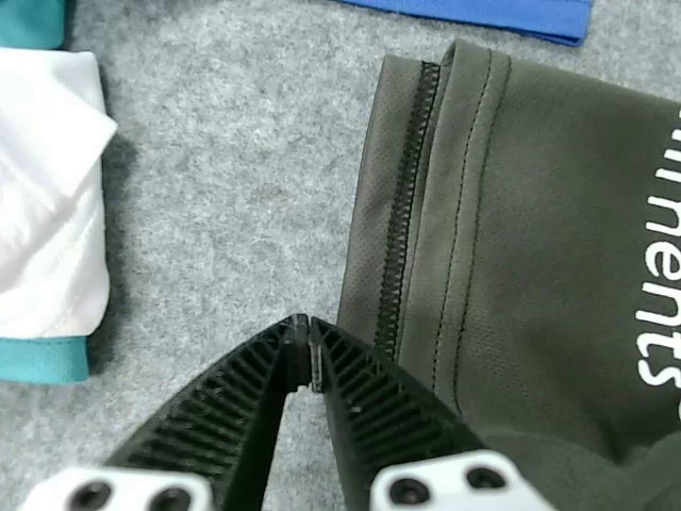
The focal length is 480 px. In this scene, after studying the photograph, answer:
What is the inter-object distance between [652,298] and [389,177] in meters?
0.085

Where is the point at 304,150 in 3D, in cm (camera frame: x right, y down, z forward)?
(-0.8, -3.3, 16.1)

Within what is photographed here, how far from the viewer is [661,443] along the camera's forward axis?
0.446 feet

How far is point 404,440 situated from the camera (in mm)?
85

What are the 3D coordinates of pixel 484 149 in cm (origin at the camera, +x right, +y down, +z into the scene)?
(4.8, -3.1, 14.9)

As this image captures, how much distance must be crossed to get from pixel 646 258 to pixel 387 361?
94 mm

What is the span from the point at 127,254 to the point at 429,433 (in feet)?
0.382

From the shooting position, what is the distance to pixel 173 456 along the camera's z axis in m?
0.082

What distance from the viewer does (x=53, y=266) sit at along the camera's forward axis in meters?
0.137

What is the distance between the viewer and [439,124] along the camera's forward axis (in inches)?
5.82

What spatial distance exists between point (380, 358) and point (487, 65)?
95mm

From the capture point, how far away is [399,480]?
2.90 inches

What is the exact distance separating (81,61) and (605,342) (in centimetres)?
18.3

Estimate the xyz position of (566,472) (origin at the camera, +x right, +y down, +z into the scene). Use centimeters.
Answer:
(6.5, 6.1, 13.3)

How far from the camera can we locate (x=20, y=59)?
0.143 metres

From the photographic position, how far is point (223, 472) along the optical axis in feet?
0.259

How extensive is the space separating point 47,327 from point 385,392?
99 millimetres

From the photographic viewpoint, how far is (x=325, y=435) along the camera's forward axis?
14.9 cm
